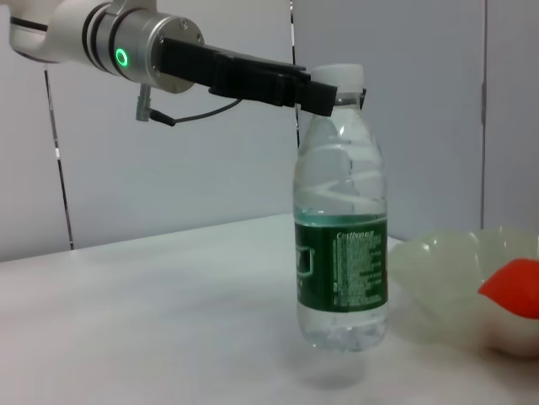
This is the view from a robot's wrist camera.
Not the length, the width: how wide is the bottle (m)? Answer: Approximately 0.060 m.
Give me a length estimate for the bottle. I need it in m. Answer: 0.183 m end to end.
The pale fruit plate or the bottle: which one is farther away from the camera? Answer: I'd go with the pale fruit plate.
